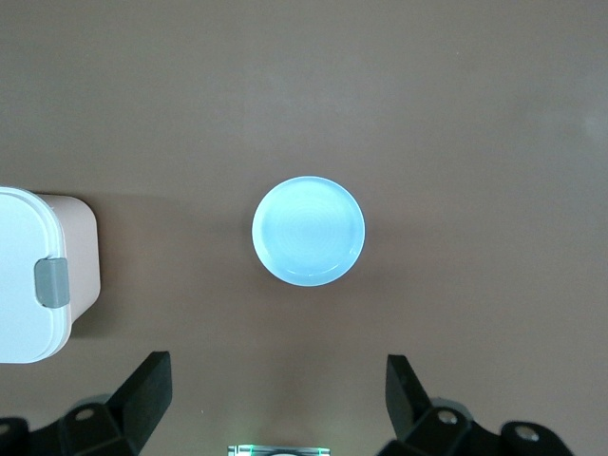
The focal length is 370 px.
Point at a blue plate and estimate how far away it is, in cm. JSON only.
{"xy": [309, 225], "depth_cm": 61.0}
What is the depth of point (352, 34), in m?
0.558
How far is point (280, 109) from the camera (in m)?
0.579
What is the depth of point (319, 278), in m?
0.619
